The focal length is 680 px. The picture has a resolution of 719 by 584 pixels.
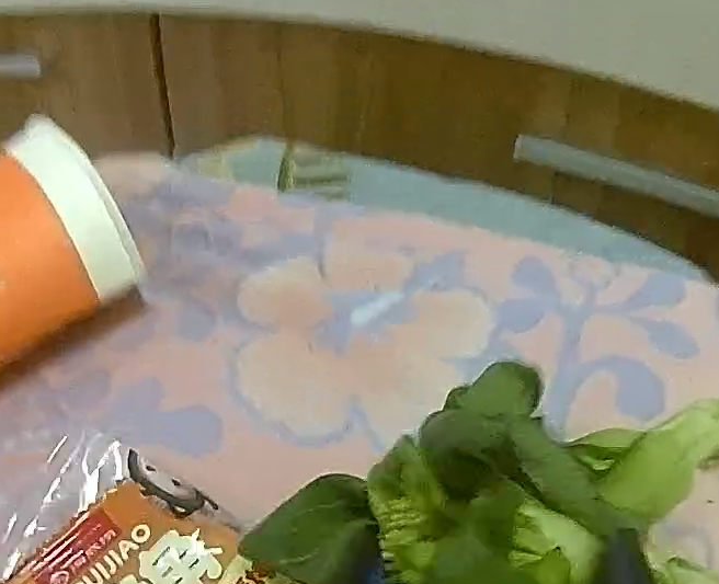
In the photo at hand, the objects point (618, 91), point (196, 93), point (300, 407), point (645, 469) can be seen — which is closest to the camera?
point (645, 469)

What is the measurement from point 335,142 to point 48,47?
0.239 metres

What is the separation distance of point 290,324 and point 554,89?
157 mm

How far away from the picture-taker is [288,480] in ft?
0.586

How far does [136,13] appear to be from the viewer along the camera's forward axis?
14.38 inches

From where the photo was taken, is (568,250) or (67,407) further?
(568,250)

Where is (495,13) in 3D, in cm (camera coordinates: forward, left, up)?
(26.1, -5.1, 11.7)

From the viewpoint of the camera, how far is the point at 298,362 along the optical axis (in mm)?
208

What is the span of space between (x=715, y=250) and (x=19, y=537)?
299 millimetres

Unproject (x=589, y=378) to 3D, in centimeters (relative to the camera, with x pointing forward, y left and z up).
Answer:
(19.6, -7.0, -2.6)

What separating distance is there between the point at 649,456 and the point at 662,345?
57 mm

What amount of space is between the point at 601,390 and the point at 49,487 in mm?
170

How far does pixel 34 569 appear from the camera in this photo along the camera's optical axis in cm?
12.9

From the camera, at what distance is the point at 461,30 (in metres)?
0.273

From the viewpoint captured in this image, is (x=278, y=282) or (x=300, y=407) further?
(x=278, y=282)

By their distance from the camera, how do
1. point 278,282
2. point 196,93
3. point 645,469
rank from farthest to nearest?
point 196,93, point 278,282, point 645,469

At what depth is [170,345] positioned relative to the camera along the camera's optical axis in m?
0.219

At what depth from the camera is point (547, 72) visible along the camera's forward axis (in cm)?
27.6

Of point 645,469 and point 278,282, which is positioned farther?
point 278,282

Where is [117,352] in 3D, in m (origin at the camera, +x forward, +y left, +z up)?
(0.219, 0.083, -0.018)

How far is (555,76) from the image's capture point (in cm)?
27.4

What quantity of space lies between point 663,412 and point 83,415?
0.180m

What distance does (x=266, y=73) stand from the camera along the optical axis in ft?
1.151
